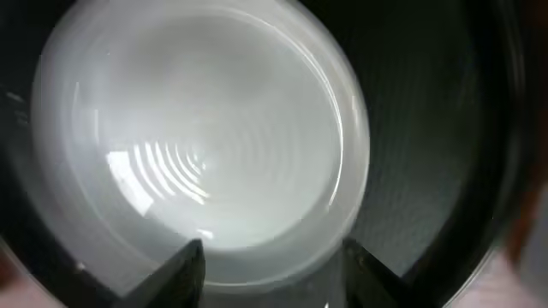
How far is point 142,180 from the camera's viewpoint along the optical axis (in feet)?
0.59

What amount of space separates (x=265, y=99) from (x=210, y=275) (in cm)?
12.3

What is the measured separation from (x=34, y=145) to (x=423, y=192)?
26.0cm

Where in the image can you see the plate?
[197,146]

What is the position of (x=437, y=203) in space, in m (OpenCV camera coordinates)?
(0.095, 0.028, 0.161)

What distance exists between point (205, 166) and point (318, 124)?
73 millimetres

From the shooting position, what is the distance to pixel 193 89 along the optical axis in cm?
15.9

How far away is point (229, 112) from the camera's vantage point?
16.0 cm

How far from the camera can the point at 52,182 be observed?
0.20 m

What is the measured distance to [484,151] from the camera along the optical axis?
0.15 meters

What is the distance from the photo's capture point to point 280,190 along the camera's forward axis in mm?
168

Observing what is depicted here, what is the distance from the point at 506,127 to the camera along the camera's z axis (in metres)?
0.14

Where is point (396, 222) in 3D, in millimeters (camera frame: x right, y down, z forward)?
(74, 41, 168)

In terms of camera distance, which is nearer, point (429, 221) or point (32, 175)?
point (429, 221)

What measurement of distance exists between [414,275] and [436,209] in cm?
4.7

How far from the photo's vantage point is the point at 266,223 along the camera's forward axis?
0.17m

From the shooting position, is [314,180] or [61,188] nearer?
[314,180]
